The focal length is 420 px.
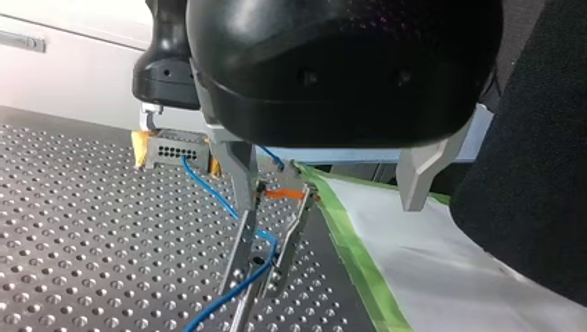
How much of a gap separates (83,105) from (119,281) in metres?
0.80

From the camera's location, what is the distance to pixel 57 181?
436mm

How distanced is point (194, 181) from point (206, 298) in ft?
0.68

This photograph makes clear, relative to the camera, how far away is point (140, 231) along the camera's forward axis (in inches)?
15.79

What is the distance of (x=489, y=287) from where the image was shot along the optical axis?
0.56 m

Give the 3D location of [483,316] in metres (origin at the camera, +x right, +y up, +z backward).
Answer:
(0.210, -0.155, -0.478)

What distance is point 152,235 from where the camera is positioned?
40.1 cm

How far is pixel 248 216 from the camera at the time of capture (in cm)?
18.1

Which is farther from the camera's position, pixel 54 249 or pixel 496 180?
pixel 496 180

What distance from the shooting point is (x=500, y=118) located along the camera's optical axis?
72.5 centimetres

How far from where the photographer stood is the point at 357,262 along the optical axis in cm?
47.4

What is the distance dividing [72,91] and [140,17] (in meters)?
0.23

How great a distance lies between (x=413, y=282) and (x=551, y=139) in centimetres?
34.1

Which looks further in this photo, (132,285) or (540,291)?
(540,291)

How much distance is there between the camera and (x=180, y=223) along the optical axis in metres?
0.43

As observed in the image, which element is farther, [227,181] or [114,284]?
[227,181]

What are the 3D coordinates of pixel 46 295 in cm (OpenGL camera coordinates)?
(-17.9, -8.3, -30.0)
